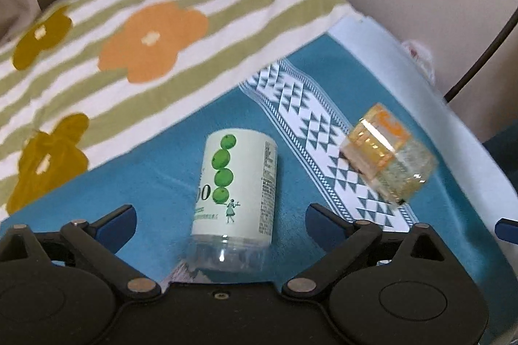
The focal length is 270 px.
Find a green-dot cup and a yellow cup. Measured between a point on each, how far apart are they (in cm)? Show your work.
Green-dot cup: pixel (236, 184), depth ≈ 18.7 cm
Yellow cup: pixel (389, 155), depth ≈ 18.8 cm
Offset in the image plane ≈ 12.5 cm
Depth offset = 18.8 − 18.7 = 0.1 cm
Total distance = √(offset in the image plane² + depth offset²) = √(12.5² + 0.1²) = 12.5 cm
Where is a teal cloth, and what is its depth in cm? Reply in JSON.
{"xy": [162, 180], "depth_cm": 26.4}
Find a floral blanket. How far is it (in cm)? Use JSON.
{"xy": [140, 38], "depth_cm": 63.1}
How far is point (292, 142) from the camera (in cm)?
26.2
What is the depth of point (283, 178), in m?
0.247
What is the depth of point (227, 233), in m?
0.174
